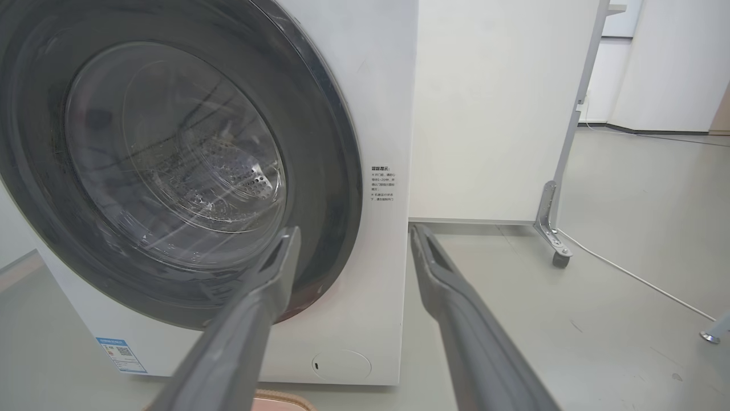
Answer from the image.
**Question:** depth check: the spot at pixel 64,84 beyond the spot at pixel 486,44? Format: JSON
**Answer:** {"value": false}

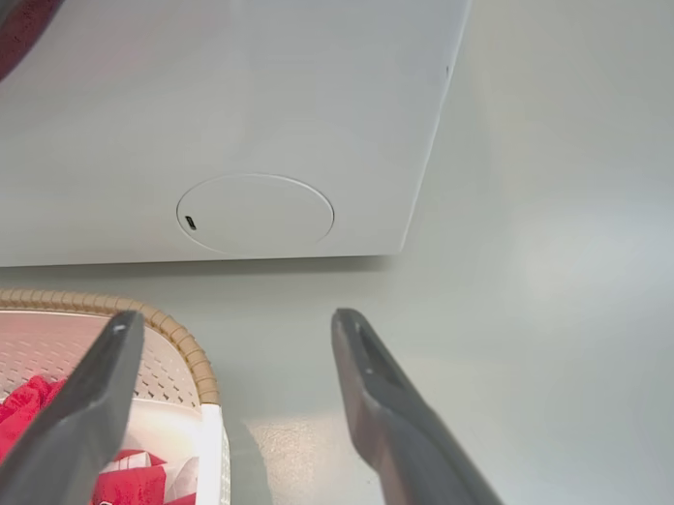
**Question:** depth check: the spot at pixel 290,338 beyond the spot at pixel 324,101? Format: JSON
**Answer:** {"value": true}

